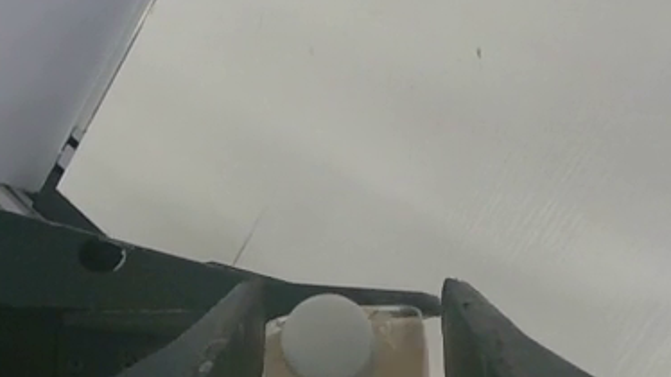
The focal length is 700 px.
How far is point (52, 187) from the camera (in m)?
0.649
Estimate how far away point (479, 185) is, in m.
0.449
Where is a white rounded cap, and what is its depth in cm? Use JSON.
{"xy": [327, 331], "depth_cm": 15.1}
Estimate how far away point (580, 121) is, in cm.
42.6
